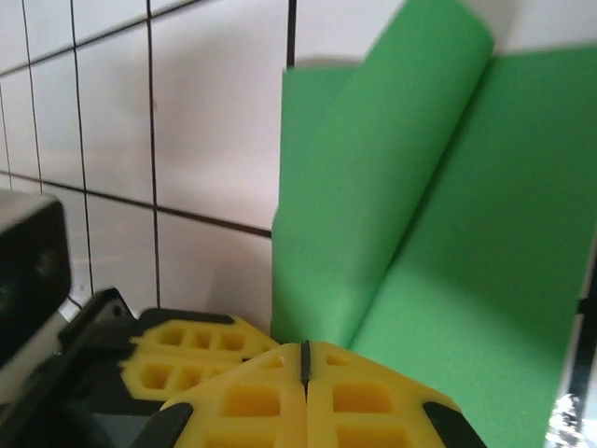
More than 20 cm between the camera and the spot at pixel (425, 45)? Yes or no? No.
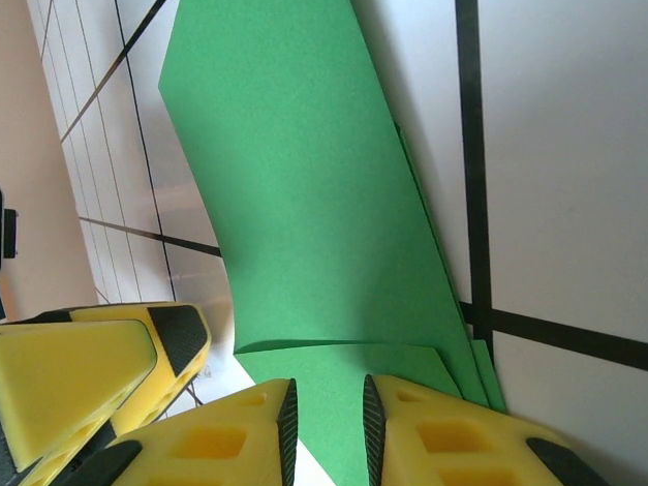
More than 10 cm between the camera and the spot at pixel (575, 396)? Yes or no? No.
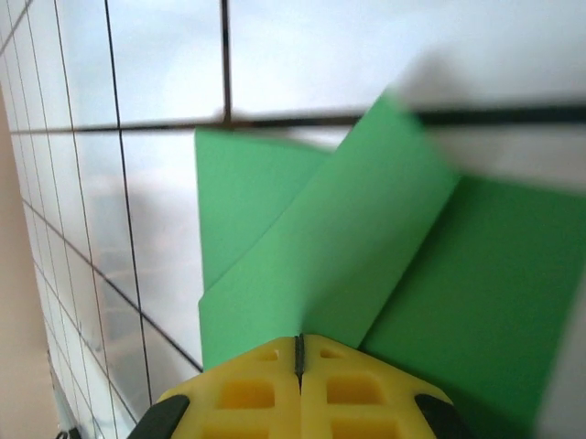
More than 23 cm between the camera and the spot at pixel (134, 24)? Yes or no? No.
